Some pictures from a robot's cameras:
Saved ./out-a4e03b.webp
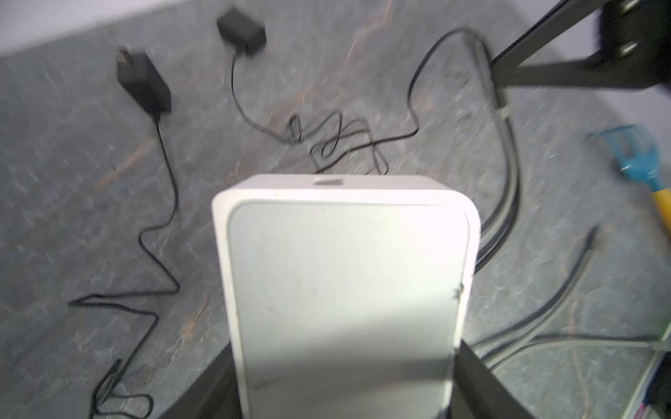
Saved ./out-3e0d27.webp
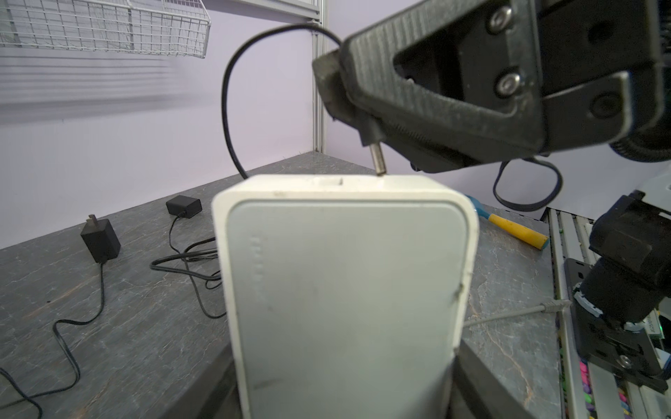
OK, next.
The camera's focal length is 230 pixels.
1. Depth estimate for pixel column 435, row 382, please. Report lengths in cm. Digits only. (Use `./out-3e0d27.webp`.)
7.0
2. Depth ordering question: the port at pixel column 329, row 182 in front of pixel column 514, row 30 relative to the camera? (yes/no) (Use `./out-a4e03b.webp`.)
yes
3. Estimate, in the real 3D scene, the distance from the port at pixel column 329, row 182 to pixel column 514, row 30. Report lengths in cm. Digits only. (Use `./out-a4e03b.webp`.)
55.5
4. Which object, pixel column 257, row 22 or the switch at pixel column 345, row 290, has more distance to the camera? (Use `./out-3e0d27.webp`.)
pixel column 257, row 22
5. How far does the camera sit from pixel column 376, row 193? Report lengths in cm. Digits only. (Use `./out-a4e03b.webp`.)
5.9
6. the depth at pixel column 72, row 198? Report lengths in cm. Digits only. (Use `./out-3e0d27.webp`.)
43.1
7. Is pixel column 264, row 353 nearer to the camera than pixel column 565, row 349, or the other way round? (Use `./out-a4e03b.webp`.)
pixel column 264, row 353
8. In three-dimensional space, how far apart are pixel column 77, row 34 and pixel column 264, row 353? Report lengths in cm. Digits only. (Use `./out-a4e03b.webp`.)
43.9
